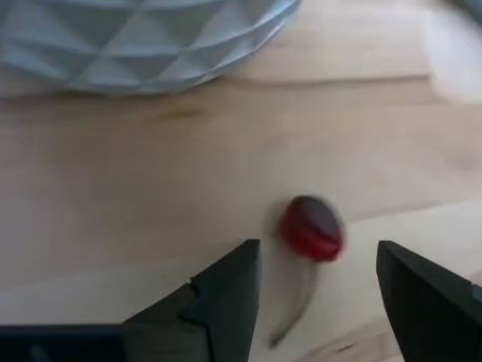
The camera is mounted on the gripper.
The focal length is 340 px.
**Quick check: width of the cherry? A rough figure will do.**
~22 millimetres.

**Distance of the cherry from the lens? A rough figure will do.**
~111 millimetres.

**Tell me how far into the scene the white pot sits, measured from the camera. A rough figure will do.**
~70 millimetres.

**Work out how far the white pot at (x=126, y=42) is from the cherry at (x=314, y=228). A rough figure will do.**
~72 millimetres.

